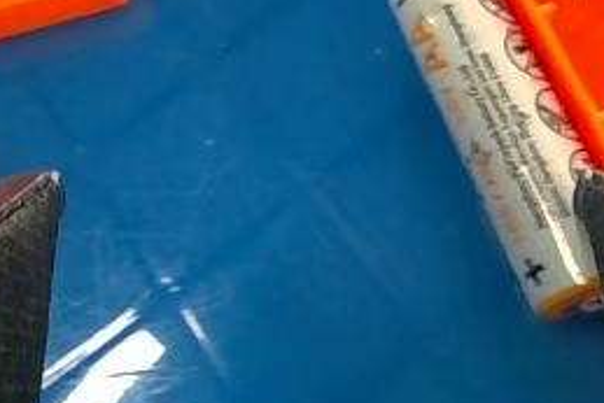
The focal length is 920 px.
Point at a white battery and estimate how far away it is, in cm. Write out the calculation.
Location: (516, 143)
Endpoints: (460, 155), (561, 107)
Size in pixels = √((561 - 460)² + (155 - 107)²) = 112 px
Physical size ≈ 1.4 cm
Distance = focal length × physical size / size in pixels = 920 × 1.4 / 112 = 11.5 cm
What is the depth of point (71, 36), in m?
0.158
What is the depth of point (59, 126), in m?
0.152
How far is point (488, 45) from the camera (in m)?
0.122
